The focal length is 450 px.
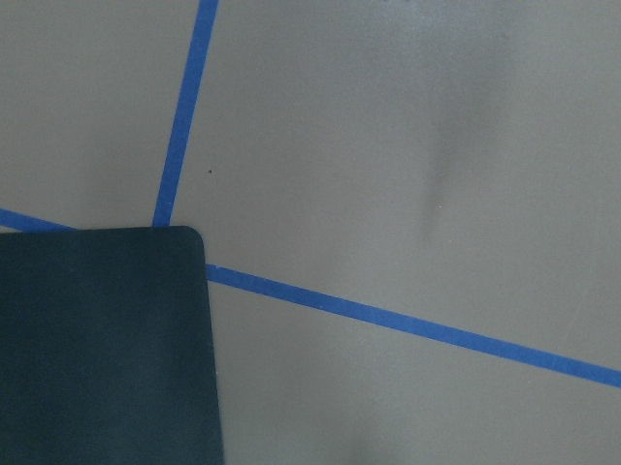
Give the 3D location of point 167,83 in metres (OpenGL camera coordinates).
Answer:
(-0.078, 0.080, -0.243)

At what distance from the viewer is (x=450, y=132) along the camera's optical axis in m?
0.242

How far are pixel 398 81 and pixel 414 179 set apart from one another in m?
0.053

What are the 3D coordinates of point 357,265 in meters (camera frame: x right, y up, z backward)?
(0.027, -0.020, -0.256)

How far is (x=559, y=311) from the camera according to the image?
256 mm

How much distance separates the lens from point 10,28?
0.241m

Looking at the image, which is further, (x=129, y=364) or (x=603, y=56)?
(x=129, y=364)

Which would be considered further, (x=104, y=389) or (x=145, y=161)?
(x=104, y=389)

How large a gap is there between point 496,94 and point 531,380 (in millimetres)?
166

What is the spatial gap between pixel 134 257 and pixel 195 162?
0.216ft

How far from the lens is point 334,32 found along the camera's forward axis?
0.236m

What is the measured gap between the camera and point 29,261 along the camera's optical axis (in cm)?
26.0

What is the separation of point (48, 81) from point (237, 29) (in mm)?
109

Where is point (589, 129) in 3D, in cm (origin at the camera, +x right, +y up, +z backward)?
(15.0, 5.5, -24.0)

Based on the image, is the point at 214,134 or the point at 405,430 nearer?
the point at 214,134

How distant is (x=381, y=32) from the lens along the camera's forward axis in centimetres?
23.5

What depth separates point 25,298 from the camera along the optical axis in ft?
0.866

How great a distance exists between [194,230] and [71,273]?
0.256 ft

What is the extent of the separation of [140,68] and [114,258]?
107 millimetres

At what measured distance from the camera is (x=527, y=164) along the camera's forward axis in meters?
0.244

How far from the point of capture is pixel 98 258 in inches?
10.18
